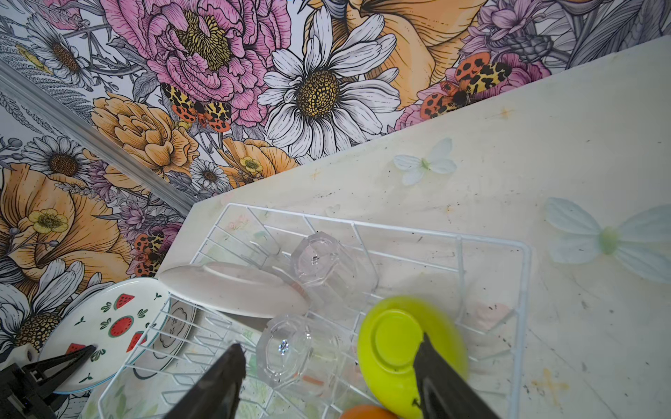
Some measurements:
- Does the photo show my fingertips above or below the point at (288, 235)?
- below
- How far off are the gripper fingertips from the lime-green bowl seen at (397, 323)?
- 15.2 cm
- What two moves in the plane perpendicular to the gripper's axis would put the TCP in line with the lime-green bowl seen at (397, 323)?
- right: 6.8 cm, down: 9.5 cm
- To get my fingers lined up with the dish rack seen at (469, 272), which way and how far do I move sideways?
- right: 18.0 cm
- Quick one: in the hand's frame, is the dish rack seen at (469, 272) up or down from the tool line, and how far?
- down: 9.8 cm
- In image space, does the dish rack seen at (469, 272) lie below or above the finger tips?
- above
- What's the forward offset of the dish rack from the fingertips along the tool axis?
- 17.3 cm
